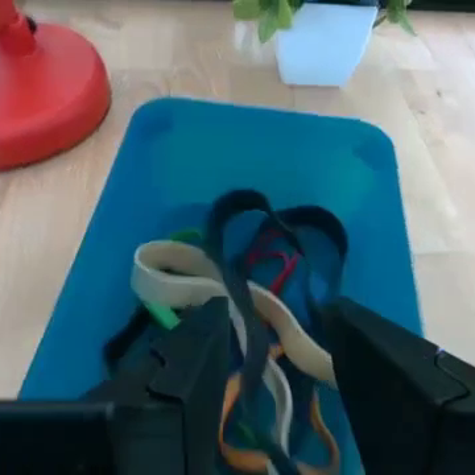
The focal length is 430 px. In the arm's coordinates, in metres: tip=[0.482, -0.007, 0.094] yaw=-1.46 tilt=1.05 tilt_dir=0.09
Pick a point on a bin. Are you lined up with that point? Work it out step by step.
Bin: pixel (281, 356)
Where the gripper would land if it went straight down: (257, 398)
Error right in the image ≈ 0.013 m
Error up in the image ≈ 0.023 m
Image right, in the arm's axes = (cos(yaw), sin(yaw)) = (cos(-1.46), sin(-1.46)) = (0.111, -0.994)
Image up, in the arm's axes = (-sin(yaw), cos(yaw)) = (0.994, 0.111)
Move = error right × image right + error up × image up = 0.013 × (0.111, -0.994) + 0.023 × (0.994, 0.111) = (0.024, -0.010) m
Target = tip + move = (0.482, -0.007) + (0.024, -0.010) = (0.506, -0.017) m
Length of the move = √(0.024² + (-0.010)²) = 0.026 m
Lined up (within 0.02 m)? 0.026 ≥ 0.02, so no
